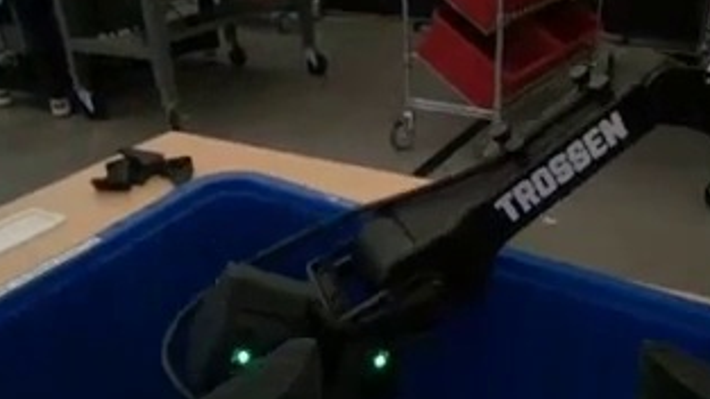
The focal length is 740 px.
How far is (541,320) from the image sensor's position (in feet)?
1.633

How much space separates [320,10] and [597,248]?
11.408ft

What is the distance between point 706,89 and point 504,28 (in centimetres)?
278.7

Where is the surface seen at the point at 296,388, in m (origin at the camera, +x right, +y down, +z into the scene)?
(-0.007, 0.023, 0.088)

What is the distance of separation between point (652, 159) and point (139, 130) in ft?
7.647

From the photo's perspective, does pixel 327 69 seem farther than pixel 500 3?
Yes

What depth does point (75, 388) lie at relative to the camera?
50.8cm

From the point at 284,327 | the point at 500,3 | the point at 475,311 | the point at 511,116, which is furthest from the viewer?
the point at 511,116

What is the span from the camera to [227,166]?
1278mm

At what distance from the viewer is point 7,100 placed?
409.1 centimetres

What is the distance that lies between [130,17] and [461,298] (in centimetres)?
369.3

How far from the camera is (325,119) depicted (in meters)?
3.474

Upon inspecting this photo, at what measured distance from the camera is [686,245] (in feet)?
7.632

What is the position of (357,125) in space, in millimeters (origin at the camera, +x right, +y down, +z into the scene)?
(18, -332, 3395)

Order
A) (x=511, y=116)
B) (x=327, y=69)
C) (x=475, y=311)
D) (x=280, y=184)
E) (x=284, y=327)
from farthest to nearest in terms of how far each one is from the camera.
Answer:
(x=327, y=69), (x=511, y=116), (x=280, y=184), (x=475, y=311), (x=284, y=327)

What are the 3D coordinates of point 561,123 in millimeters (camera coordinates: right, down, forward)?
(131, -48, 457)

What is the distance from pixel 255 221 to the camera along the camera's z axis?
639 millimetres

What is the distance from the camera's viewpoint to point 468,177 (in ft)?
1.516

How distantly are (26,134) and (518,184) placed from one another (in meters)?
3.558

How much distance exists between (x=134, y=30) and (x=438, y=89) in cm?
152.0

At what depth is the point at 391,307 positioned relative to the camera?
0.432m

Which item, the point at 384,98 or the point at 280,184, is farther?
the point at 384,98

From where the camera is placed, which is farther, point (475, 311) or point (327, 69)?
point (327, 69)
